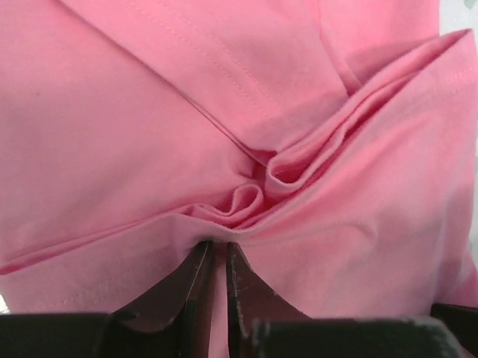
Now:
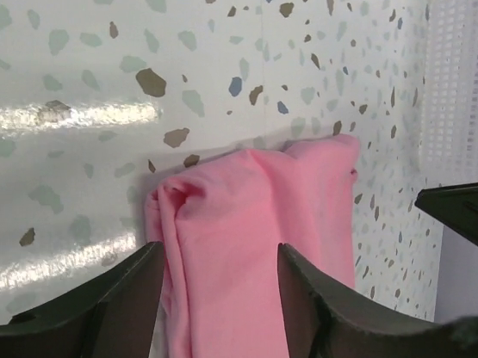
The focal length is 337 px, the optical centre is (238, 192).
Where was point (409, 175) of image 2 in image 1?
out of view
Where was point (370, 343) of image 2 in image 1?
on the gripper
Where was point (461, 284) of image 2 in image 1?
out of view
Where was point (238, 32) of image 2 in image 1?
out of view
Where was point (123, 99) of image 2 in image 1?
out of view
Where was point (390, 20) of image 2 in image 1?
out of view
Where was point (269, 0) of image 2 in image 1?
out of view
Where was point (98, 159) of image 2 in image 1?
out of view
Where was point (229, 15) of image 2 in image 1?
out of view
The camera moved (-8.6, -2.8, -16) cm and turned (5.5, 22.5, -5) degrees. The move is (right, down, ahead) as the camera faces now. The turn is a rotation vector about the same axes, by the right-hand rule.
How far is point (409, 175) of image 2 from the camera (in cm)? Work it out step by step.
Match in image 1: out of view, so can't triangulate
Depth ~ 50.9 cm
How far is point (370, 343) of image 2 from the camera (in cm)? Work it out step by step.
Match in image 1: it moves with the camera, so can't triangulate
Depth ~ 4.9 cm
